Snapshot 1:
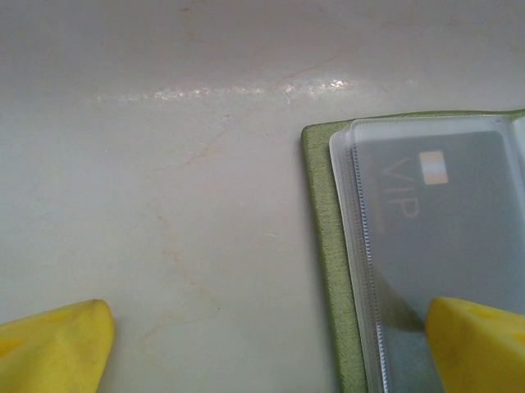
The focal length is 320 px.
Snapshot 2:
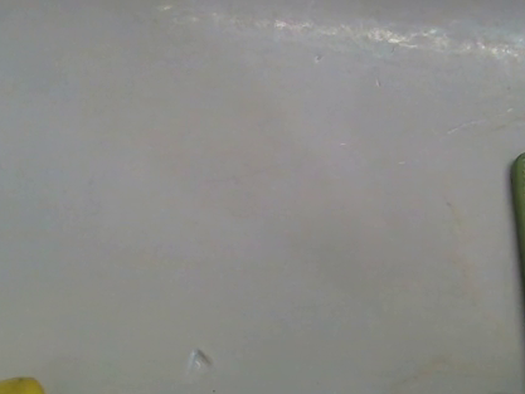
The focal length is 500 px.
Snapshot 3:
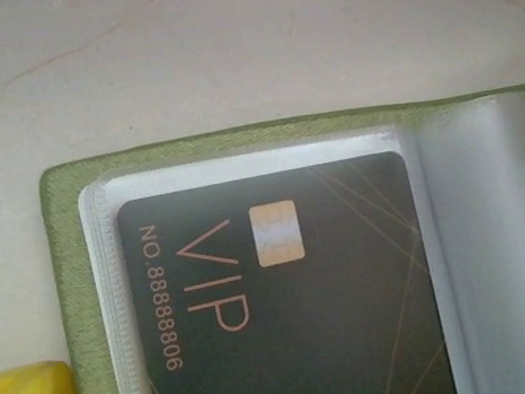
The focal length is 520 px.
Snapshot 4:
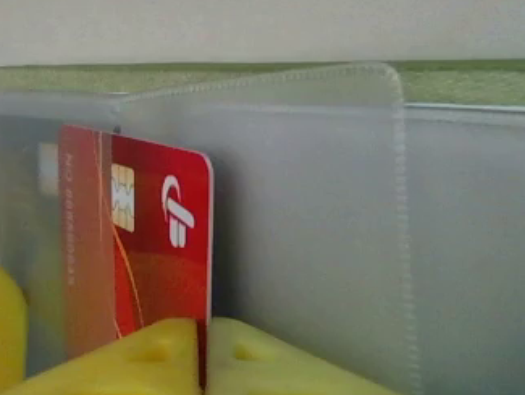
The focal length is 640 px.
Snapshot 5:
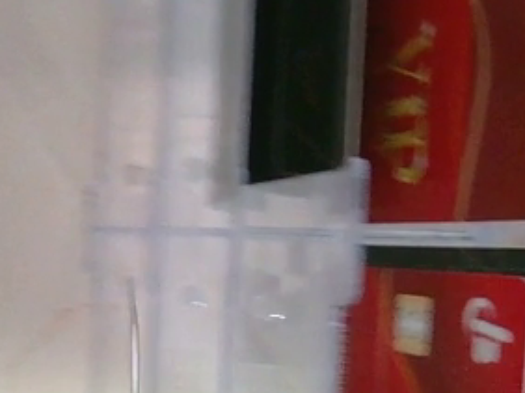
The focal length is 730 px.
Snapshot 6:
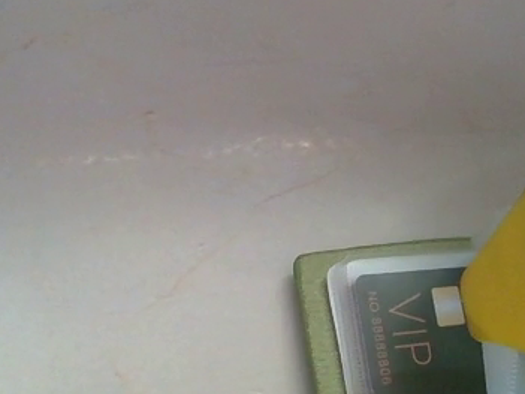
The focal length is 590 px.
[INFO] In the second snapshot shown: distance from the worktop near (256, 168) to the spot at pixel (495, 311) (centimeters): 6
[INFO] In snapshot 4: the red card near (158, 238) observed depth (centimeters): 11
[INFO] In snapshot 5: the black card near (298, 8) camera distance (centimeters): 17
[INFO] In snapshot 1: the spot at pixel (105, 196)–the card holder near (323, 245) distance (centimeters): 7
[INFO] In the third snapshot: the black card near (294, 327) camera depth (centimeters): 10
